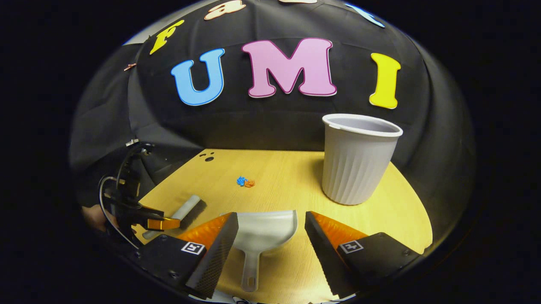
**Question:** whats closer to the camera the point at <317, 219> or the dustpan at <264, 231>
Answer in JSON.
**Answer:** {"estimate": "point at <317, 219>"}

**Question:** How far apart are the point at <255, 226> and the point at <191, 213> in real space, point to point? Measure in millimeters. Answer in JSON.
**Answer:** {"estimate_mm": 214}

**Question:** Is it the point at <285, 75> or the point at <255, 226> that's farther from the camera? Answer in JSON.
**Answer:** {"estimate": "point at <285, 75>"}

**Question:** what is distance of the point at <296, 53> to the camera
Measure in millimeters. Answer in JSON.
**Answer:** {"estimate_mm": 402}

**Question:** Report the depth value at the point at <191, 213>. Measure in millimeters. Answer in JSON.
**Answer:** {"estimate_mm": 333}

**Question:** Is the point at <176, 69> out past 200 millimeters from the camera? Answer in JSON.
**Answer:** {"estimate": true}

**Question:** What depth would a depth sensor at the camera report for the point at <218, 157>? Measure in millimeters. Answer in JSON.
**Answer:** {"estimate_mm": 683}

